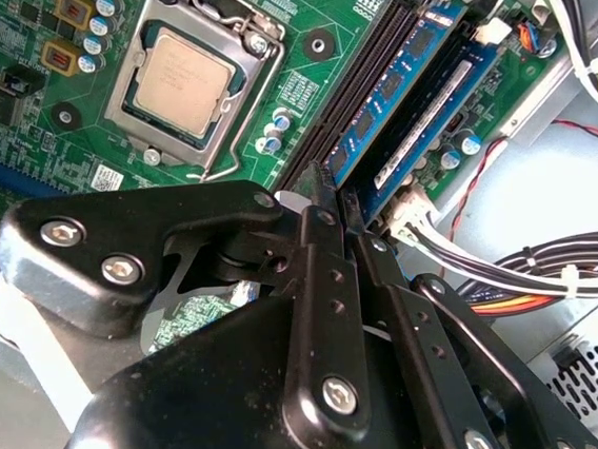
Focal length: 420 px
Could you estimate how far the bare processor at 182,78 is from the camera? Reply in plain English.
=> By my estimate, the bare processor at 182,78 is 6.1 in from the camera.
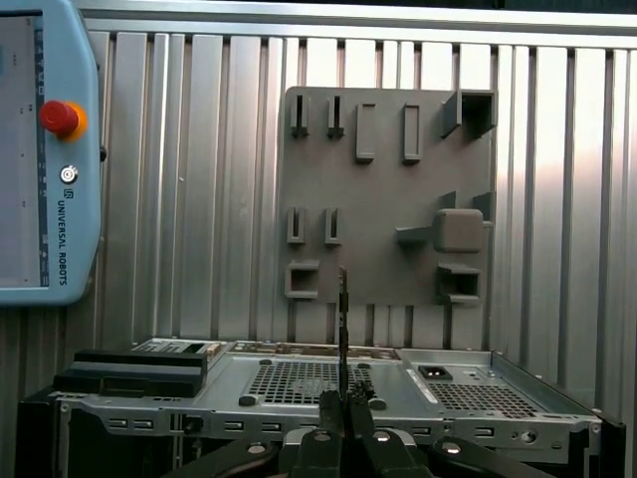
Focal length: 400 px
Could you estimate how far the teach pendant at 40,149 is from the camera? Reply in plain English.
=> By my estimate, the teach pendant at 40,149 is 14.5 in from the camera.
